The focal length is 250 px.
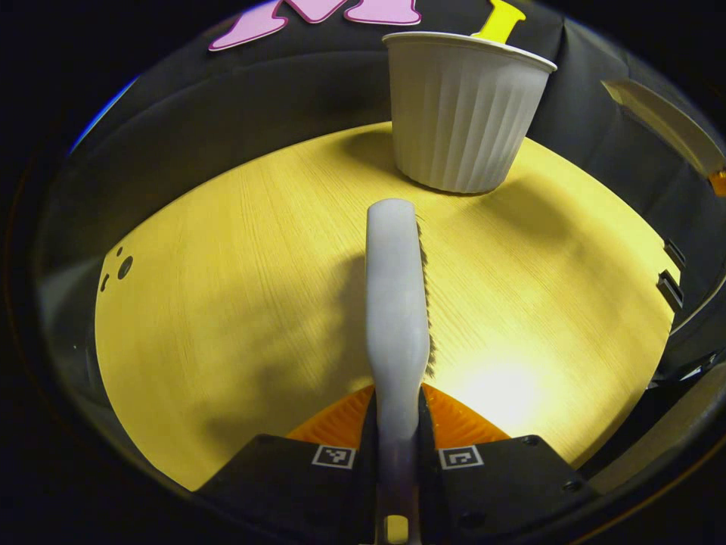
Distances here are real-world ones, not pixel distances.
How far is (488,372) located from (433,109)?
0.27 metres

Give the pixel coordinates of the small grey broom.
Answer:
[395, 303]

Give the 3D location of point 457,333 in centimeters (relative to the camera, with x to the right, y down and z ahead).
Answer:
(7.6, 5.7, 18.0)

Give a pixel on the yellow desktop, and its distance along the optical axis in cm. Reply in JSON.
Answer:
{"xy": [234, 303], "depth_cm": 20.7}

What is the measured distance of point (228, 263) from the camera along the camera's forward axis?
23.1 cm

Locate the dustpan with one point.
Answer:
(661, 125)

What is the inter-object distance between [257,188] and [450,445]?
359 millimetres

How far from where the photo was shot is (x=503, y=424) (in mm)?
133

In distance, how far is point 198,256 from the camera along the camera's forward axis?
0.24 m

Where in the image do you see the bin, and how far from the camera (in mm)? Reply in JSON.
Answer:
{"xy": [464, 113], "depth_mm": 163}

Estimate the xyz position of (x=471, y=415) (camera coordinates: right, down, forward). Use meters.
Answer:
(0.046, 0.074, 0.083)

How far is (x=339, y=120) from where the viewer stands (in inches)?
13.85

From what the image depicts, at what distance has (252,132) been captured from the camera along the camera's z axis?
11.73 inches

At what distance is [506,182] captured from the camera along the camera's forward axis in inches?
11.02

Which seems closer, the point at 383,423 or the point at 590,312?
the point at 383,423

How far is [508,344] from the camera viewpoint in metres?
0.17

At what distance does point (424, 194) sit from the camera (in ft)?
0.89

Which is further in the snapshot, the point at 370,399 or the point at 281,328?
the point at 281,328

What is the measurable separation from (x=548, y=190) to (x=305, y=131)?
16.34 inches

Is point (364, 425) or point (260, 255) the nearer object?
point (364, 425)

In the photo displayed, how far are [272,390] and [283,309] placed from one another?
7.9 cm
